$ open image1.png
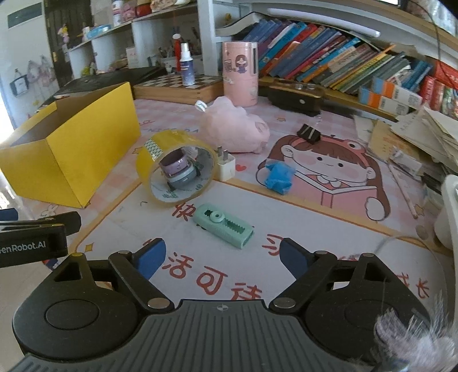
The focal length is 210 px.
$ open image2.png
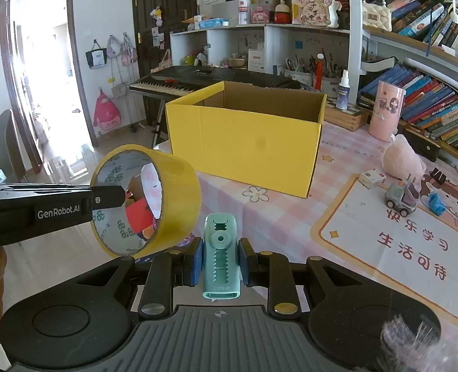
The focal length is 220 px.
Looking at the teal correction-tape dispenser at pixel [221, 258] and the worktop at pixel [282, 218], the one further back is the worktop.
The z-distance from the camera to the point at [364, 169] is 39.4 cm.
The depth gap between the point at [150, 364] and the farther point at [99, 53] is 174.4 cm.
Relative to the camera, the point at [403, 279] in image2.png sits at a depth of 19.7 cm.
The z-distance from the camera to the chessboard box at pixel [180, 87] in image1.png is 50.0 cm.
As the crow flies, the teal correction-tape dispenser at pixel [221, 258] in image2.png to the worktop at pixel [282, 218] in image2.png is 19.0 cm.
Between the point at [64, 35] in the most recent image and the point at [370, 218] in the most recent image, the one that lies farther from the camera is the point at [64, 35] in the most recent image.
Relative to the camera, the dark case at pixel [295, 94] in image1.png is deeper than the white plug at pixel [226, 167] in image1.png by 15.7 cm.
